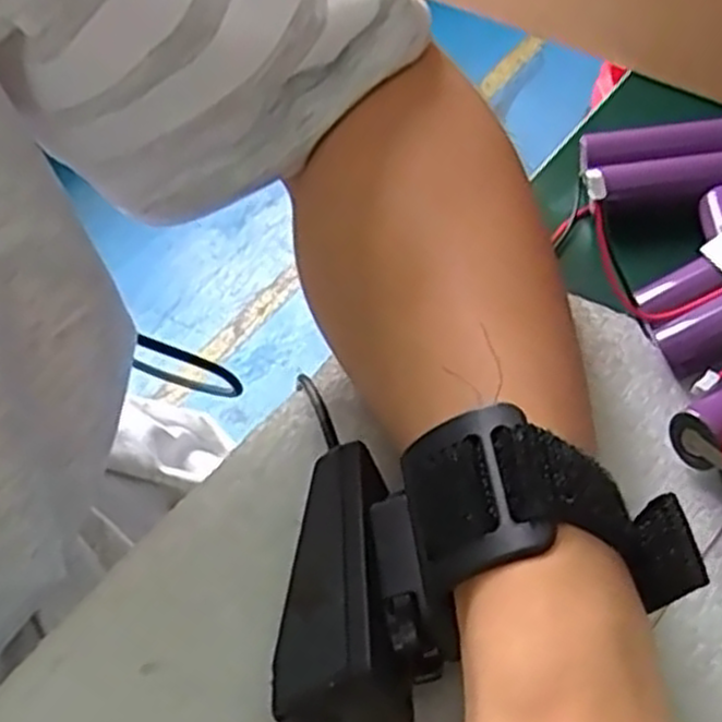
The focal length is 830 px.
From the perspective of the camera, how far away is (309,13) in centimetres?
23.6

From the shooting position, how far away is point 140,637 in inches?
9.15

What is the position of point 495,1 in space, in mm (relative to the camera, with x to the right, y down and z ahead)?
(64, -161, 392)

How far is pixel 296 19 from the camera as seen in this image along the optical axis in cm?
23.4

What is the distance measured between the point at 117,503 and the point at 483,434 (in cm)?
26.7

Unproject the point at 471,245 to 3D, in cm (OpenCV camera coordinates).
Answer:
(3.1, -3.0, 22.9)

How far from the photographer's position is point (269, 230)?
142.2 cm

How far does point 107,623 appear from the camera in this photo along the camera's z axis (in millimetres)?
238

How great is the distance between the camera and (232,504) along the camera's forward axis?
0.26 metres

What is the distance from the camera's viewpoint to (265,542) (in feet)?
0.81

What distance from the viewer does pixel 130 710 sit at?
0.723 ft

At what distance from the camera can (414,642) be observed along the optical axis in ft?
0.60

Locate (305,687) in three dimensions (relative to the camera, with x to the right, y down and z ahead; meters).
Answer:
(-0.012, 0.074, 0.185)
